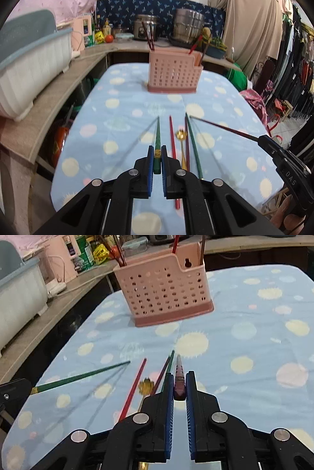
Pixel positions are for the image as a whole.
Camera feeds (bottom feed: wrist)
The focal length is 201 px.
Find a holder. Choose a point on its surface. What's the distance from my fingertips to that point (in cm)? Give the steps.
Where the fingertips would meet: pixel (181, 385), depth ≈ 12.9 cm
Holder: pixel (163, 288), depth ≈ 40.6 cm
Forward = object depth - fingertip depth = 40.6 - 12.9 = 27.7 cm
Right of the fingertips ≈ -3.6 cm
Down from the fingertips ≈ -12.4 cm
Total distance = sqrt(forward^2 + right^2 + down^2) = sqrt(27.7^2 + (-3.6)^2 + (-12.4)^2) = 30.6 cm
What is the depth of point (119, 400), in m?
0.295
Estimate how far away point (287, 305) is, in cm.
38.5
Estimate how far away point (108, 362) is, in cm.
38.1
